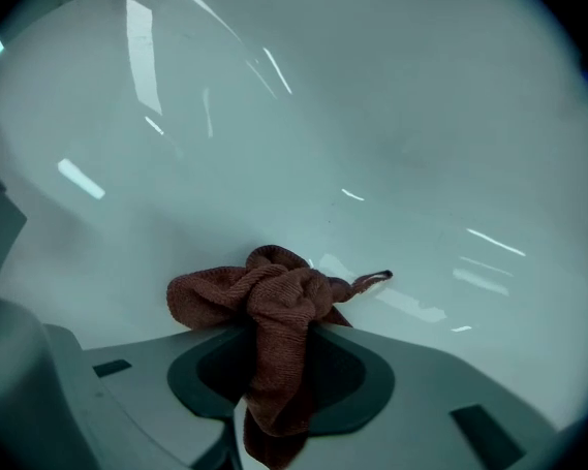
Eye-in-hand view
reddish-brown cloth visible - yes
